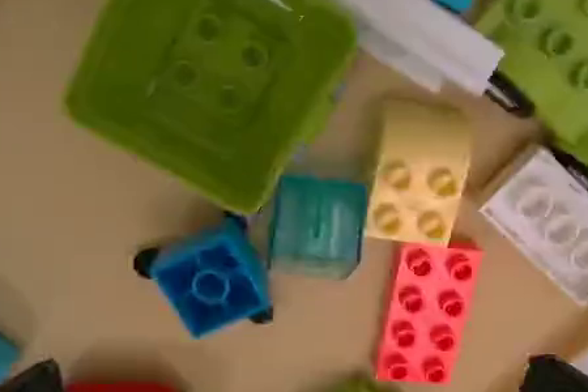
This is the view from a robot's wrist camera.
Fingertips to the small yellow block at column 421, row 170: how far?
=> ~107 millimeters.
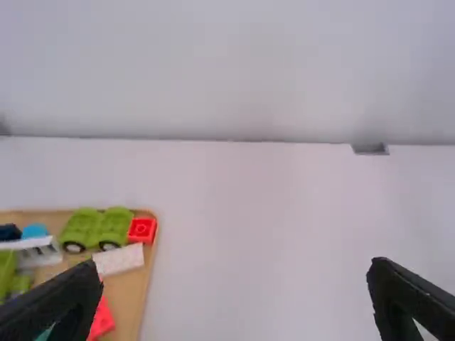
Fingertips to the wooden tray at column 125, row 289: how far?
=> ~307 millimeters.
